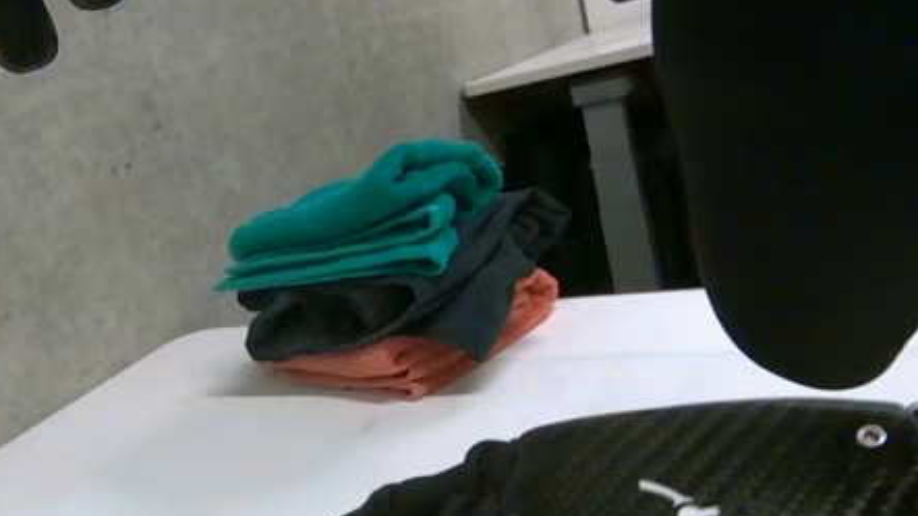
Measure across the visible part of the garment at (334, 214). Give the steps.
Actual span ≈ 19.1 cm
Endpoints: (246, 222), (489, 201)
Span in pixels = √((489 - 246)² + (222 - 201)²) = 244 px
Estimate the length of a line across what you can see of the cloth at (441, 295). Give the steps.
Actual span ≈ 22.8 cm
Endpoints: (269, 360), (535, 260)
Span in pixels = √((535 - 269)² + (360 - 260)²) = 284 px
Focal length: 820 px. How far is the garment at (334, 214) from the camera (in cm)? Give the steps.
Depth = focal length · actual span / span in pixels = 820 · 19.1 / 244 = 64.2 cm
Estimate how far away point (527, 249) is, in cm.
64.4
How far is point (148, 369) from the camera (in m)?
0.87
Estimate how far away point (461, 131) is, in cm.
174.6
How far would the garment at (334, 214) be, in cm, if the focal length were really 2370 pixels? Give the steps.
Depth = focal length · actual span / span in pixels = 2370 · 19.1 / 244 = 185.5 cm
